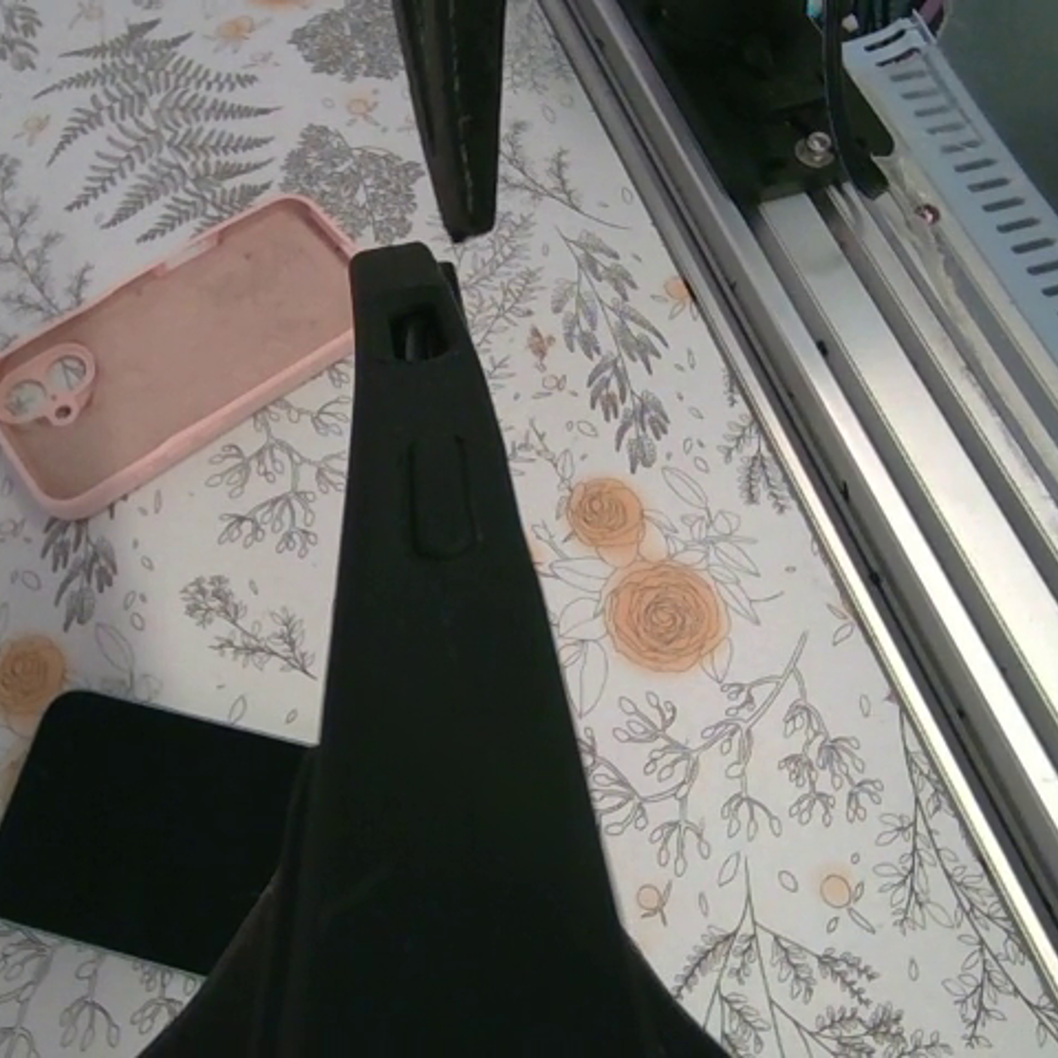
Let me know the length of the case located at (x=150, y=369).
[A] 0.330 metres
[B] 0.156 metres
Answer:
B
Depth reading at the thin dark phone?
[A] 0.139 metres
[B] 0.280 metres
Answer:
B
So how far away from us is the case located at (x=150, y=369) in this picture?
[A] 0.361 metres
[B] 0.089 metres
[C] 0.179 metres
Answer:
A
